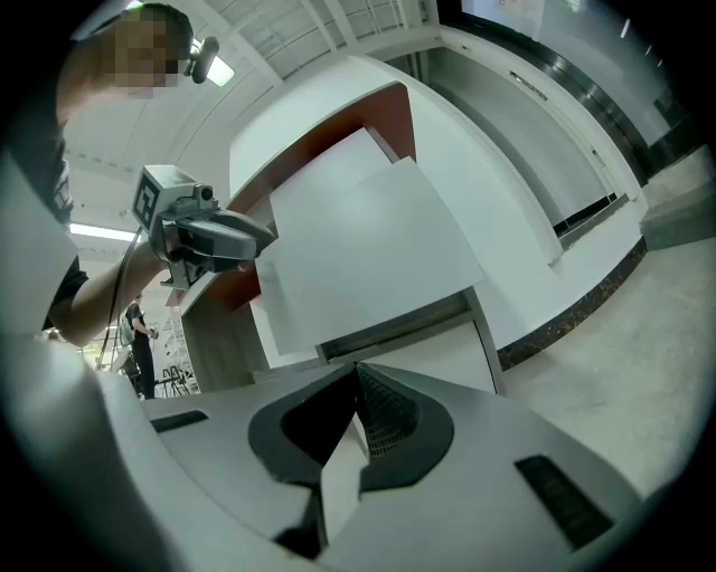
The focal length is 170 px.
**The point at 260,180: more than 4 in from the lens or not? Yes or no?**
yes

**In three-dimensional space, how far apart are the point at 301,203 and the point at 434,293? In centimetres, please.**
About 23 cm, straight-line.

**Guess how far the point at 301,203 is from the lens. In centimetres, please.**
Estimated at 24 cm.

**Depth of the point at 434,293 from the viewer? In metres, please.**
Close to 0.11 m.

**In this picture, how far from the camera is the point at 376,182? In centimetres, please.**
It's about 14 cm away.

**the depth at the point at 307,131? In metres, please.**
0.21 m or so.

